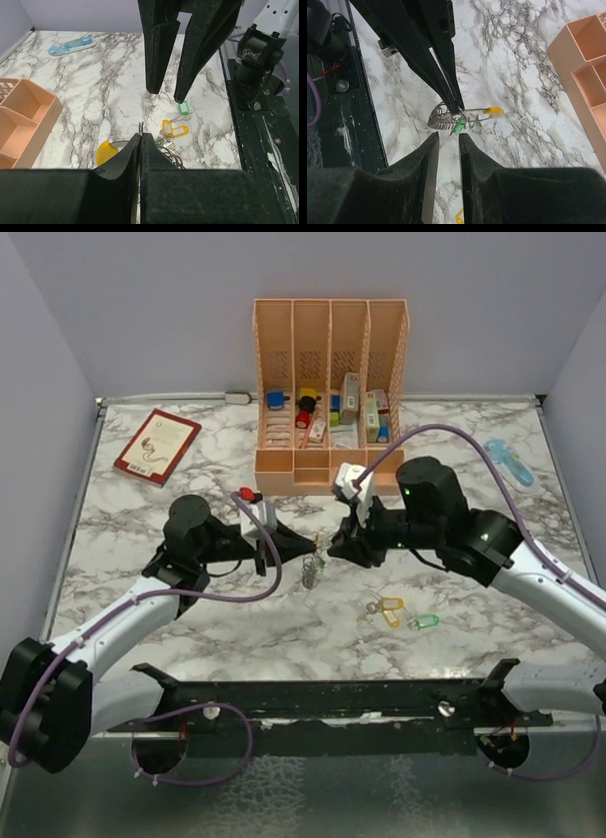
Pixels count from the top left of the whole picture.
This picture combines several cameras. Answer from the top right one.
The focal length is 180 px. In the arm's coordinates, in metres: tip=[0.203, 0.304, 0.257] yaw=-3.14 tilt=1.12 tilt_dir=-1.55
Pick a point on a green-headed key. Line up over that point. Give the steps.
Green-headed key: at (459, 126)
Spot straight below the gripper: (456, 149)
Gap right in the image ≈ 0.008 m
Gap up in the image ≈ 0.015 m
Image right, in the arm's axes = (cos(yaw), sin(yaw)) = (cos(-3.14), sin(-3.14)) = (-1.000, -0.002)
Image up, in the arm's axes = (-sin(yaw), cos(yaw)) = (0.002, -1.000)
Move = gap right · image right + gap up · image up = 0.008 · (-1.000, -0.002) + 0.015 · (0.002, -1.000) = (-0.008, -0.015) m
Target = tip + move = (0.203, 0.304) + (-0.008, -0.015) = (0.195, 0.289) m
Distance to move = √((-0.008)² + (-0.015)²) = 0.017 m
Lined up before the move (within 0.02 m)? 0.017 < 0.02, so yes
